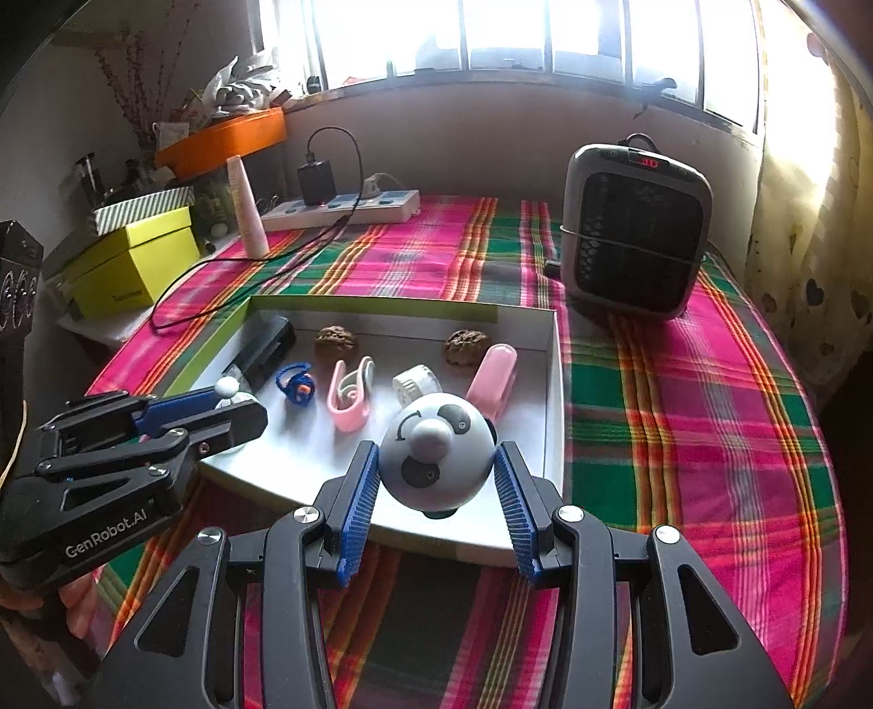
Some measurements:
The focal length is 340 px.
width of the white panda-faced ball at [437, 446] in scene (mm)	39
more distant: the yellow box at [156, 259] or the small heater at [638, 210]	yellow box
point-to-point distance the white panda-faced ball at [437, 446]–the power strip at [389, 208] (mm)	381
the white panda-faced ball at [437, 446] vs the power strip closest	white panda-faced ball
